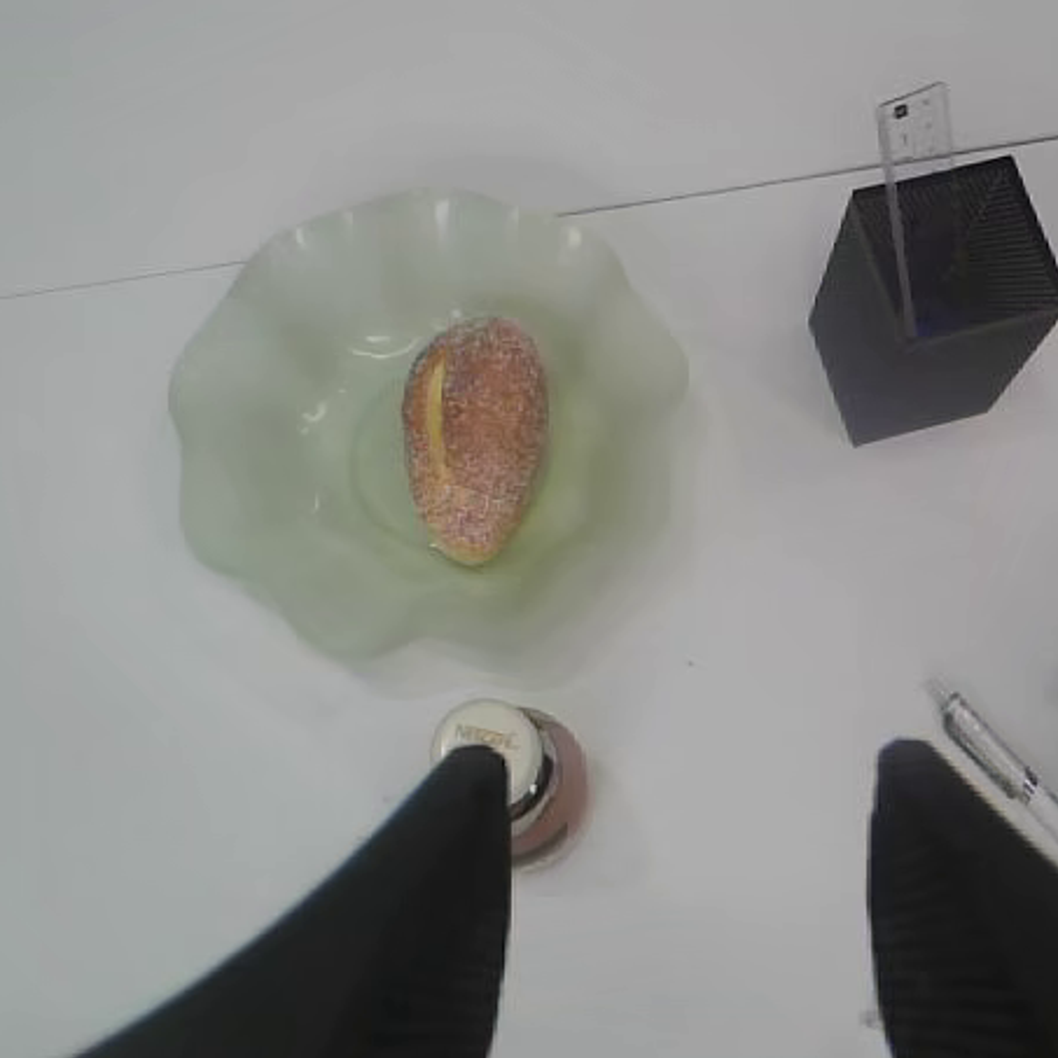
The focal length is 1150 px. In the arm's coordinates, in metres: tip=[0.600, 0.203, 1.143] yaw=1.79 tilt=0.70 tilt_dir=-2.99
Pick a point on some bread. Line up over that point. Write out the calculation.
Bread: pixel (475, 391)
Going straight down, the gripper lands at: (627, 894)
Offset right in the image ≈ -0.068 m
Offset up in the image ≈ 0.200 m
Image right, in the arm's axes = (cos(yaw), sin(yaw)) = (cos(1.79), sin(1.79)) = (-0.217, 0.976)
Image up, in the arm's axes = (-sin(yaw), cos(yaw)) = (-0.976, -0.217)
Move = offset right · image right + offset up · image up = -0.068 · (-0.217, 0.976) + 0.200 · (-0.976, -0.217) = (-0.180, -0.110) m
Goal = tip + move = (0.600, 0.203) + (-0.180, -0.110) = (0.420, 0.093) m
Distance to move = √((-0.180)² + (-0.110)²) = 0.211 m
Lined up to begin with (within 0.02 m)? 0.211 ≥ 0.02, so no
